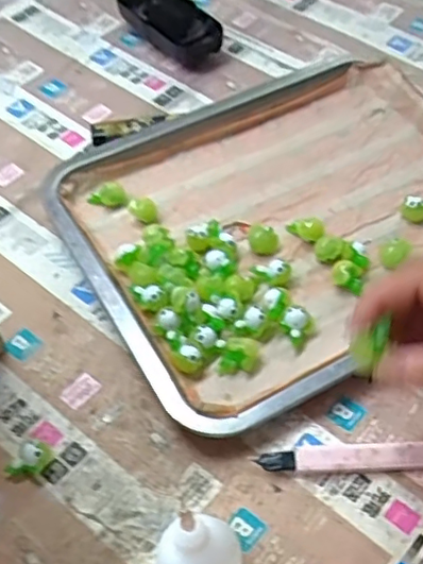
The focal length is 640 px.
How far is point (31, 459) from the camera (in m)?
0.364
